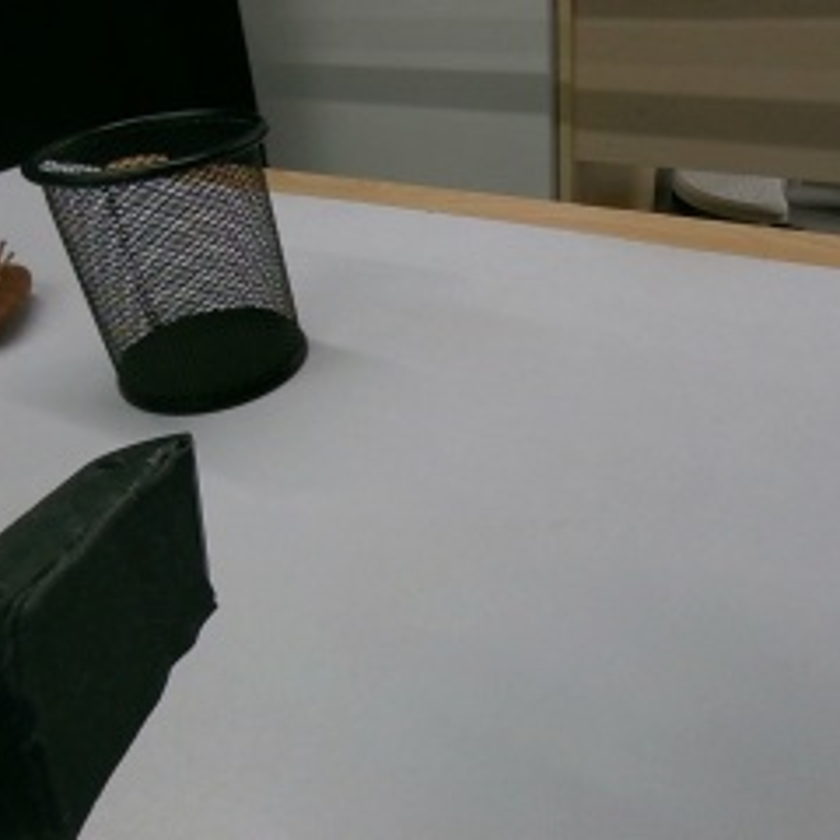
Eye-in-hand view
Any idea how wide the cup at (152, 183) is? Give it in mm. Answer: 75 millimeters
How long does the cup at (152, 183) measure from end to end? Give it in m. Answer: 0.125 meters
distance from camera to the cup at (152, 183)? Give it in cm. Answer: 25.8 centimeters
